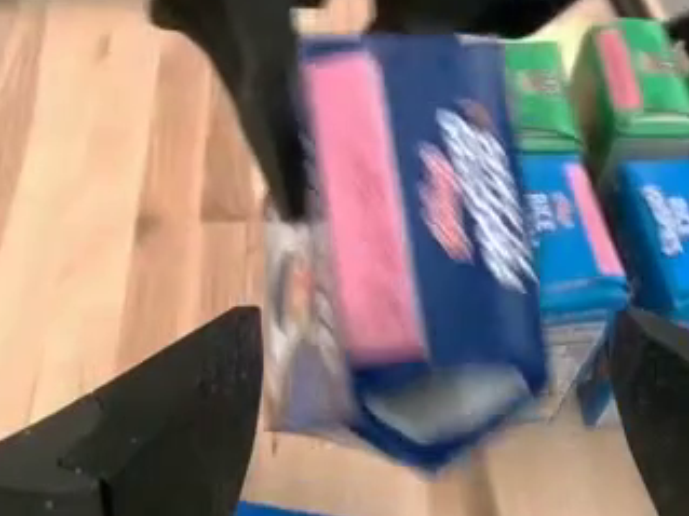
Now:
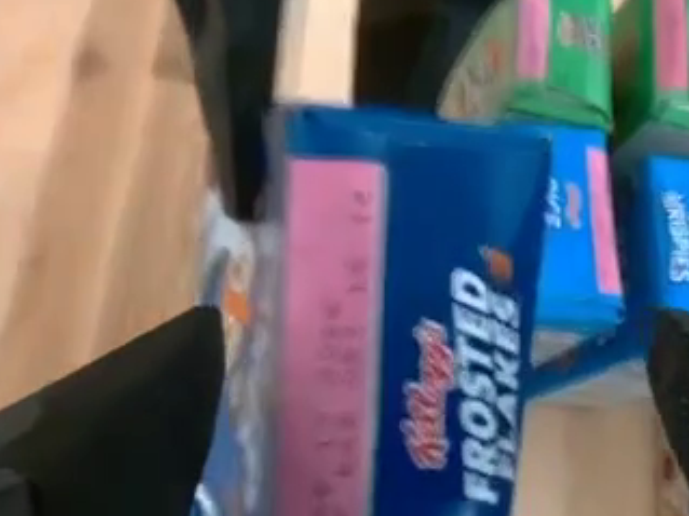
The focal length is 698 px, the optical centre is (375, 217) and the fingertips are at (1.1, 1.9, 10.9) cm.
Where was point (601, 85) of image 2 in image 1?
[569, 118]
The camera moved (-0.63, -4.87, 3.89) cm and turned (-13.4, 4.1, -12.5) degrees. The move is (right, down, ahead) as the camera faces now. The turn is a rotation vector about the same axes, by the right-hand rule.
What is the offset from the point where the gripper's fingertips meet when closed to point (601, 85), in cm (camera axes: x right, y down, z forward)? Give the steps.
In image 1: (569, 118)
Lens distortion: small
Corrected for the turn = (569, 118) rotated by (13.4, -4.1, 12.5) degrees = (561, -11)
Parallax in y = -11 - 85 = -96 px
Pixels from centre = -11 - 217 = -228 px
Depth = (focal length × move down - pixels from centre × move ahead) / parallax = (698 × (-4.87) - (-228) × 3.89) / (-96) = (-3399.26 - (-886.92)) / (-96) = -2512.34 / (-96) = 26.2 cm
Right of the camera = (x - centre x) × depth / focal length = (601 - 375) × 26.2 / 698 = 8.5 cm
Down from the camera = (y - centre y) × depth / focal length = (85 - 217) × 26.2 / 698 = -5.0 cm
Offset = (right, down, depth) - fingertips = (8.5, -5.0, 26.2) - (1.1, 1.9, 10.9) = (7.4, -6.9, 15.3) cm
Would closing now pinch that exact spot? no
